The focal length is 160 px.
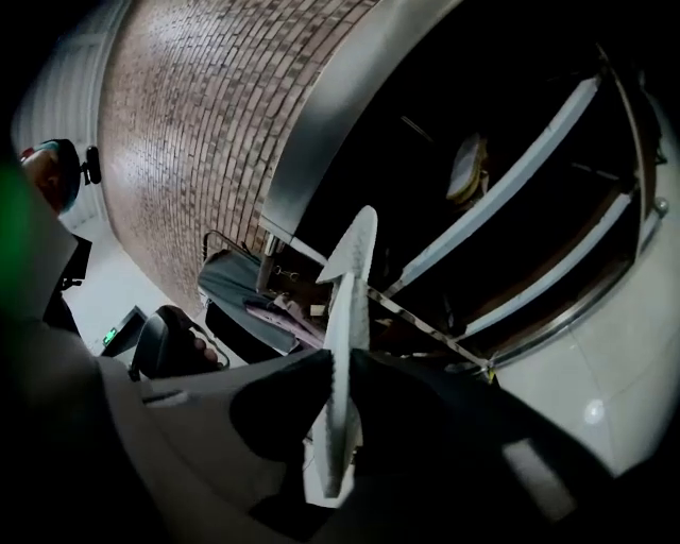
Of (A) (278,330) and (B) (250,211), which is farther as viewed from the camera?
(B) (250,211)

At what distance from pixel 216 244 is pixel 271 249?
3.343 feet

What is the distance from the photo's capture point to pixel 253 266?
83.6cm

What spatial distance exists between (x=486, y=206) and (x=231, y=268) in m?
0.949

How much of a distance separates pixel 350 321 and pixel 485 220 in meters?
0.293

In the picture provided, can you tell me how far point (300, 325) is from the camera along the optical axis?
0.586 meters

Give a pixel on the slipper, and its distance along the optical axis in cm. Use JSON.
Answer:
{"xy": [350, 308], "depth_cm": 11.4}

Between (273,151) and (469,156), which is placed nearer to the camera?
(469,156)

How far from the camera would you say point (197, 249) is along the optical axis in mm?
1081

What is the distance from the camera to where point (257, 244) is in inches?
36.32

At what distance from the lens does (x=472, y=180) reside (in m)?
0.216

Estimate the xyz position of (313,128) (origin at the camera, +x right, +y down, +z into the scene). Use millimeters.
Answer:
(-38, -197, 175)

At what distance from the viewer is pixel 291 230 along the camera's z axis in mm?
287

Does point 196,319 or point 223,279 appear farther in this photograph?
point 196,319

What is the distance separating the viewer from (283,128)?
1.735 ft

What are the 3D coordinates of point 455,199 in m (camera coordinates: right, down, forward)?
(0.219, -0.141, 0.258)

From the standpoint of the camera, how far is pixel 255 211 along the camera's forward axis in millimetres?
792

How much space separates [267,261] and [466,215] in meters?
0.427
